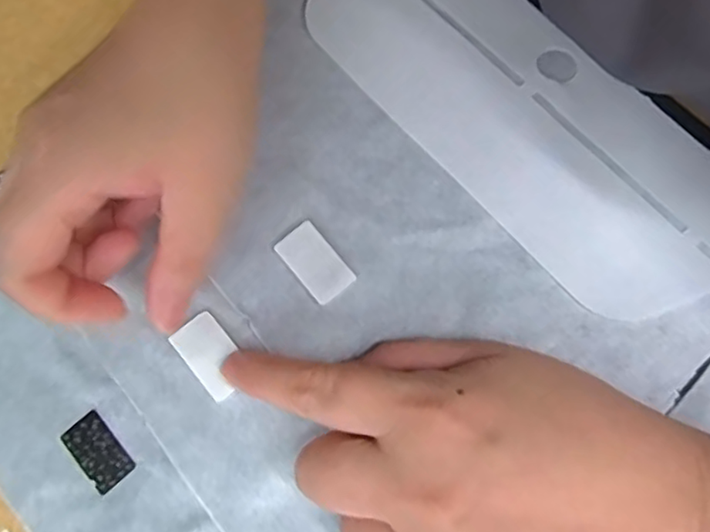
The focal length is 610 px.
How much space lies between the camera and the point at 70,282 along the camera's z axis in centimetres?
20.8

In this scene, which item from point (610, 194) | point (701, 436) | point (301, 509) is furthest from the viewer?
point (610, 194)

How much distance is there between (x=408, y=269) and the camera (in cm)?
24.9

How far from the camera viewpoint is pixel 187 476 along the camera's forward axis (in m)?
0.23

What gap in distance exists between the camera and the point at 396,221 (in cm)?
25.5

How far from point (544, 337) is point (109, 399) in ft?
0.57

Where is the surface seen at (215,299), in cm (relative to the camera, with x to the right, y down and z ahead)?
(-5.6, 1.4, 24.9)

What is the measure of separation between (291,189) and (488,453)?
13.5 centimetres

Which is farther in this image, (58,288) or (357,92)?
(357,92)

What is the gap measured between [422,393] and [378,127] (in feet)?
0.41

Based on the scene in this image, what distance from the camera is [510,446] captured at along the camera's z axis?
18.2cm

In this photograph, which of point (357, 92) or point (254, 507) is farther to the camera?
point (357, 92)

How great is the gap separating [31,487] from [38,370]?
4.4 centimetres

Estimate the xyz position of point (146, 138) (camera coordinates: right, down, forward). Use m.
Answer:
(-0.067, -0.041, 0.196)

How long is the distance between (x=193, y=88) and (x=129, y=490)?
0.494ft

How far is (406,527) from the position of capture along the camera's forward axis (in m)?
0.18

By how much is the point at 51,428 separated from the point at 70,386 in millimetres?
17

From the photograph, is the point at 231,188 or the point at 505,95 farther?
the point at 505,95

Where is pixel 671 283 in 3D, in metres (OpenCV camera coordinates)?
(0.125, 0.007, 0.241)

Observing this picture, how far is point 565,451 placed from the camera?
0.18m

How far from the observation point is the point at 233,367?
0.23 meters

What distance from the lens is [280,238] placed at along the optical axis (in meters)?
0.25

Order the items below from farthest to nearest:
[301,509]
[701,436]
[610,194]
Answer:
[610,194], [301,509], [701,436]
